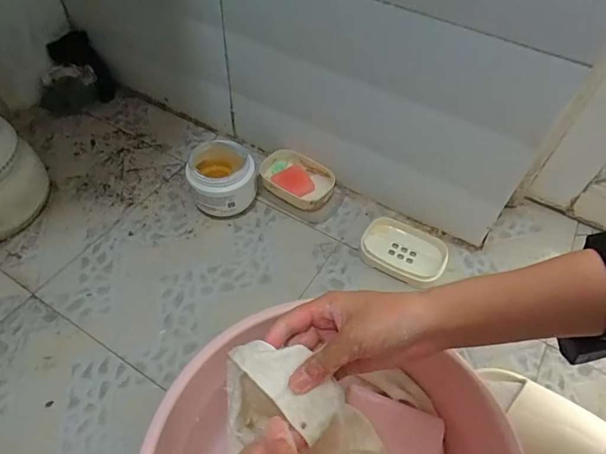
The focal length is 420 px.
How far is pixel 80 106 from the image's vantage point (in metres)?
0.806

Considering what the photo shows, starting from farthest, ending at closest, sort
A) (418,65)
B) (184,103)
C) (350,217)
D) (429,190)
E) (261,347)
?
(184,103), (350,217), (429,190), (418,65), (261,347)

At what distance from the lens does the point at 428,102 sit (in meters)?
0.531

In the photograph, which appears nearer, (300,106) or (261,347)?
(261,347)

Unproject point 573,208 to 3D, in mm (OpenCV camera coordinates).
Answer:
(429, -29, 667)

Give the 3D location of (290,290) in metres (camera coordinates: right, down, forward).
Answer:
(-0.017, 0.088, 0.582)

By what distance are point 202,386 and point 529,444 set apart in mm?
323

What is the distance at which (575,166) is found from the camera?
0.605 meters

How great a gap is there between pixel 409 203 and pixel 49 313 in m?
0.526

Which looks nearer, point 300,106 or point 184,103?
point 300,106

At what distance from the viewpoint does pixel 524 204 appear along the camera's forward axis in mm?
693

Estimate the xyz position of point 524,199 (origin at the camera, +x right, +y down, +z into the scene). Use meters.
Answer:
(0.364, -0.045, 0.693)

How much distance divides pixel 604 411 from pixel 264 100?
2.027 feet

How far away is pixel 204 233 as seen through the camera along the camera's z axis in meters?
0.640

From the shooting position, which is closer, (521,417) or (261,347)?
(261,347)

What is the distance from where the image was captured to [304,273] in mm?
599

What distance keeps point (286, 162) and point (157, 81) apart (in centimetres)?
30.1

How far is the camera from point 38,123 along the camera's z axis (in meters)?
0.785

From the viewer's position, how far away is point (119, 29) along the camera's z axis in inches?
29.52

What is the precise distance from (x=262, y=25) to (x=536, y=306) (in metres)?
0.482

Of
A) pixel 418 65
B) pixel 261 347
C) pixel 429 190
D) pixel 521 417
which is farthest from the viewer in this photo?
pixel 429 190

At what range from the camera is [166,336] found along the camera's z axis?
53.5cm

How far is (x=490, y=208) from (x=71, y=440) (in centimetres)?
57.8
